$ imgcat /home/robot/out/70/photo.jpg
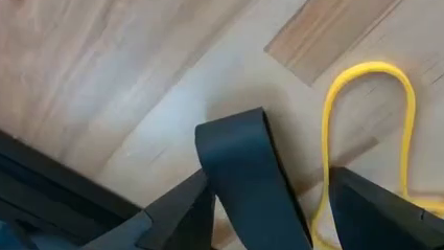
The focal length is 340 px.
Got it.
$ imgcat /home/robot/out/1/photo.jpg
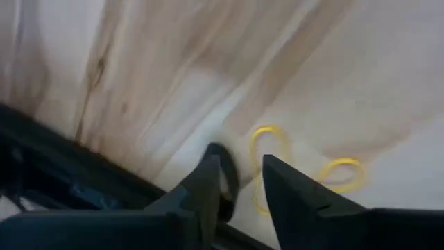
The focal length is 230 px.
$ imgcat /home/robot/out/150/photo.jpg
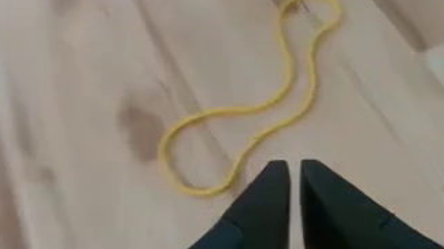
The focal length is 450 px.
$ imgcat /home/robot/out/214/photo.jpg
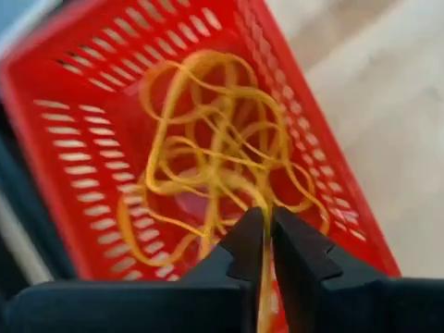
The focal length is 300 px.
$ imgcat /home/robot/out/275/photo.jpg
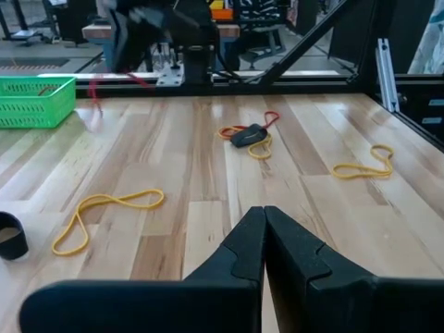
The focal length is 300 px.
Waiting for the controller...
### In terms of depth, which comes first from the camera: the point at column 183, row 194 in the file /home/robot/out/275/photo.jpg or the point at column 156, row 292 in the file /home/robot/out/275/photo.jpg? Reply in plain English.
Between the point at column 183, row 194 in the file /home/robot/out/275/photo.jpg and the point at column 156, row 292 in the file /home/robot/out/275/photo.jpg, the one closer to the camera is the point at column 156, row 292 in the file /home/robot/out/275/photo.jpg.

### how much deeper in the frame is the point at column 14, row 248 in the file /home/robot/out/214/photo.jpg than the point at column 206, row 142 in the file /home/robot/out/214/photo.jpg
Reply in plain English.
The camera's distance to the point at column 14, row 248 in the file /home/robot/out/214/photo.jpg is greater than its distance to the point at column 206, row 142 in the file /home/robot/out/214/photo.jpg by 3.4 centimetres.

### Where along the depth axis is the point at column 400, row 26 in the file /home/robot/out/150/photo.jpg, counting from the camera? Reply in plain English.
The camera's distance to the point at column 400, row 26 in the file /home/robot/out/150/photo.jpg comes out to 25.2 centimetres.

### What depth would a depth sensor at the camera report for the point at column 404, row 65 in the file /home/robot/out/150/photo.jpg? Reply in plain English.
The z-distance from the camera to the point at column 404, row 65 in the file /home/robot/out/150/photo.jpg is 24.0 centimetres.

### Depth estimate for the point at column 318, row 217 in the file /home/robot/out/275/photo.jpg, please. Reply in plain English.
In camera coordinates, the point at column 318, row 217 in the file /home/robot/out/275/photo.jpg has a depth of 30.5 centimetres.

